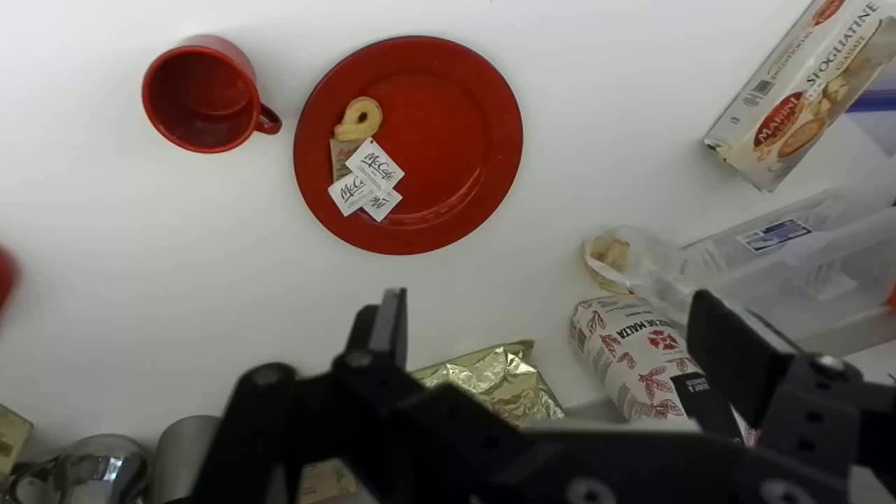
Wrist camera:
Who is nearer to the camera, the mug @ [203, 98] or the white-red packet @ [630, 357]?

Checking the mug @ [203, 98] against the white-red packet @ [630, 357], the one with less depth is the mug.

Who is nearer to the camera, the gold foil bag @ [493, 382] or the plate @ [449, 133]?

Checking the gold foil bag @ [493, 382] against the plate @ [449, 133], the one with less depth is the plate.

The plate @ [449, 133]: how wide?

The breadth of the plate @ [449, 133] is about 24.9 cm.

